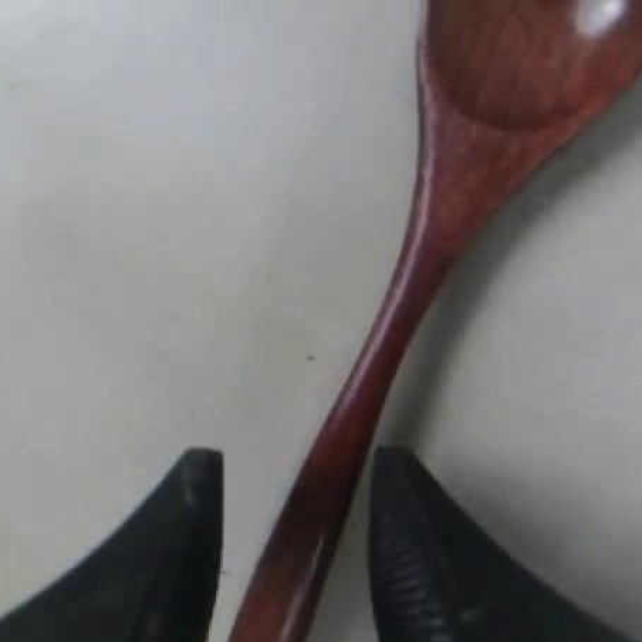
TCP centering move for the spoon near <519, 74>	Right by 0.036 metres, up by 0.068 metres.
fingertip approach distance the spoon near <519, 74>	0.019 metres.
